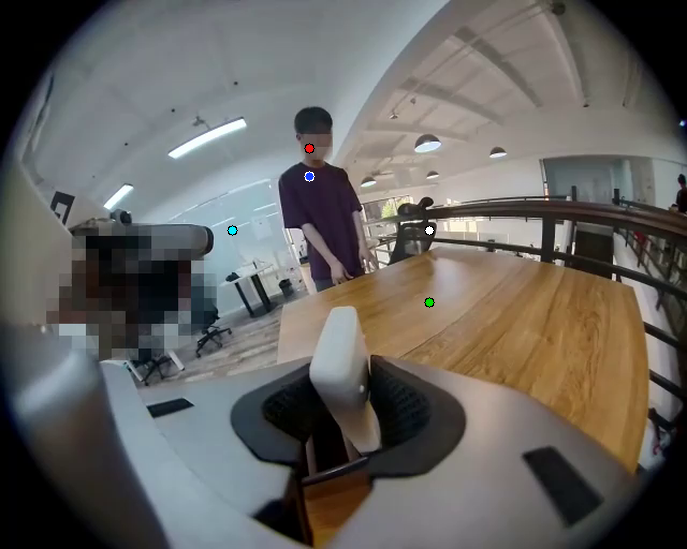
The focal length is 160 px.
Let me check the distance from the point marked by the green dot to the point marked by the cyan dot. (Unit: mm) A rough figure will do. roughly 3959 millimetres
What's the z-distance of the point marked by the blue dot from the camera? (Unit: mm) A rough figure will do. 812 millimetres from the camera.
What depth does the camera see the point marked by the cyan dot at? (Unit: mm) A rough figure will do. About 3085 millimetres from the camera.
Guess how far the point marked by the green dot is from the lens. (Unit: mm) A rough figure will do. Its depth is about 476 millimetres.
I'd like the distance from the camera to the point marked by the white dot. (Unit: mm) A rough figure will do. 1019 millimetres.
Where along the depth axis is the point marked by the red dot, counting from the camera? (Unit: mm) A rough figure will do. About 731 millimetres.
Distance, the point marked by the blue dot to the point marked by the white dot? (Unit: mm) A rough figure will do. approx 840 millimetres
